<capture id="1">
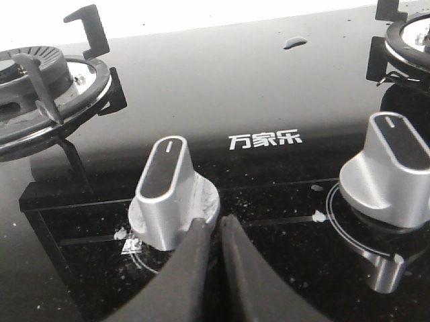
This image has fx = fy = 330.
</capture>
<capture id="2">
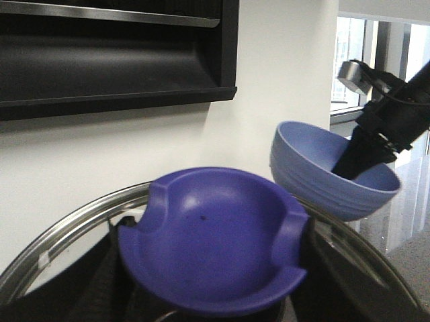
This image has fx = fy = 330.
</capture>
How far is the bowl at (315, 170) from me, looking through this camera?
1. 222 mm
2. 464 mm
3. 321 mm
3. 321 mm
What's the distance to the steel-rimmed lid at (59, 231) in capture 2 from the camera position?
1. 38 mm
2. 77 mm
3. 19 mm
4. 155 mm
4. 155 mm
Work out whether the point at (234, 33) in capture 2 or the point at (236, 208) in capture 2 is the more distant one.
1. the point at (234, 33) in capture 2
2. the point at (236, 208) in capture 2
1. the point at (234, 33) in capture 2
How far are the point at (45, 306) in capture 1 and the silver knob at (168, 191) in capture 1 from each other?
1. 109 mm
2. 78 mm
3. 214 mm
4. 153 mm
2. 78 mm
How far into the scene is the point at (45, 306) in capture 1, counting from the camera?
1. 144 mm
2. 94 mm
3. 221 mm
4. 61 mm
1. 144 mm
